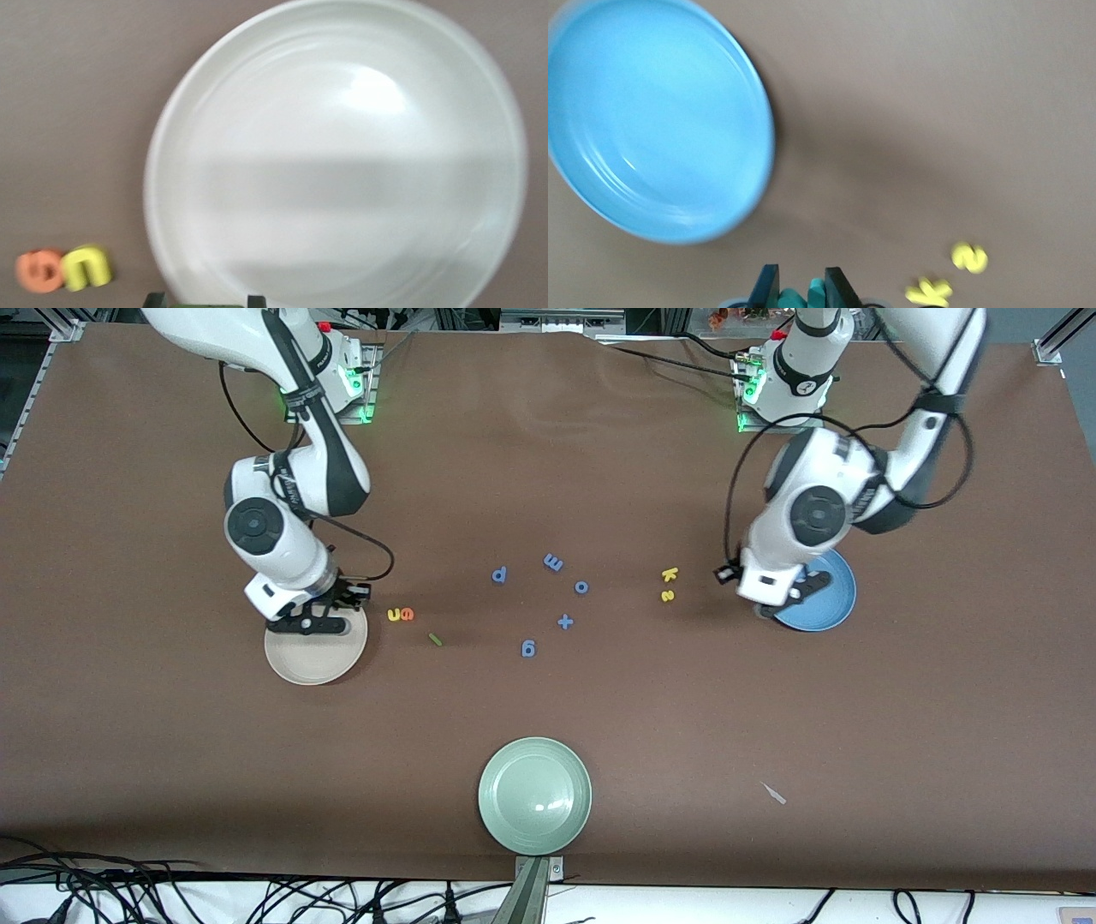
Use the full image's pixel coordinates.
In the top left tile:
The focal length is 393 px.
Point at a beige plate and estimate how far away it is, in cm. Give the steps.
Location: (332, 175)
Edge pixels: (169, 99), (511, 240)
Size in the image = √((511 - 169)² + (240 - 99)²) = 370 px
Real size ≈ 20.2 cm
Depth = focal length × real size / size in the image = 393 × 20.2 / 370 = 21.5 cm
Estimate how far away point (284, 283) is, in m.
0.230
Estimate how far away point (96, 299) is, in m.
0.235
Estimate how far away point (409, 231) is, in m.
0.230
